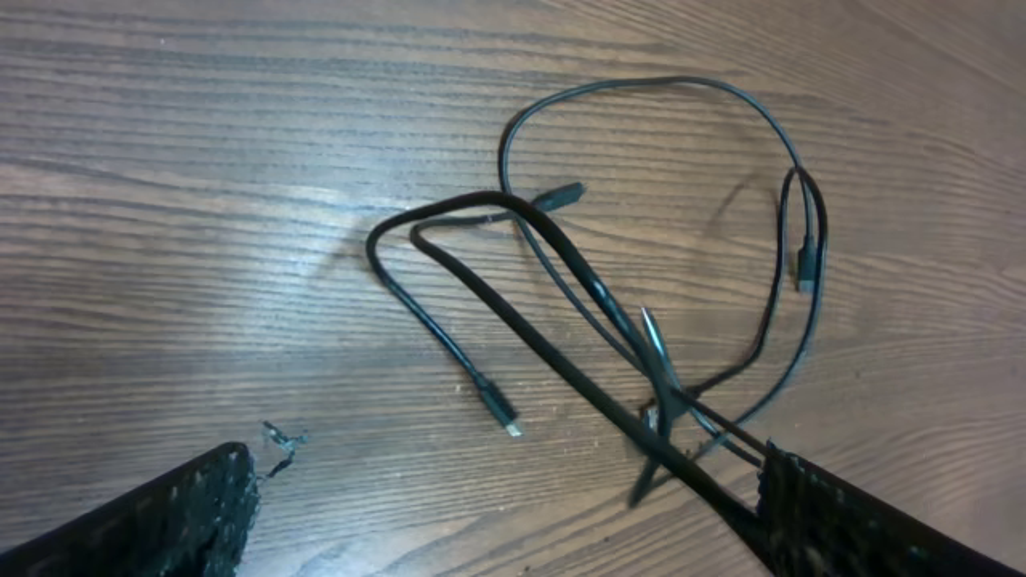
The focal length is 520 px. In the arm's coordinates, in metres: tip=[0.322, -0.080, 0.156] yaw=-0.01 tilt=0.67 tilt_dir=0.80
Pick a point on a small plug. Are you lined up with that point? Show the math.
Small plug: pixel (500, 409)
Spot straight below the gripper: (340, 362)
Gap right in the image ≈ 0.082 m
Gap up in the image ≈ -0.029 m
Image right, in the arm's axes = (cos(yaw), sin(yaw)) = (cos(-0.01), sin(-0.01)) = (1.000, -0.010)
Image up, in the arm's axes = (-sin(yaw), cos(yaw)) = (0.010, 1.000)
Move = gap right × image right + gap up × image up = 0.082 × (1.000, -0.010) + (-0.029) × (0.010, 1.000) = (0.082, -0.030) m
Target = tip + move = (0.322, -0.080) + (0.082, -0.030) = (0.404, -0.110) m
Distance to move = √(0.082² + (-0.030)²) = 0.087 m
Lined up (within 0.02 m)? 0.087 ≥ 0.02, so no
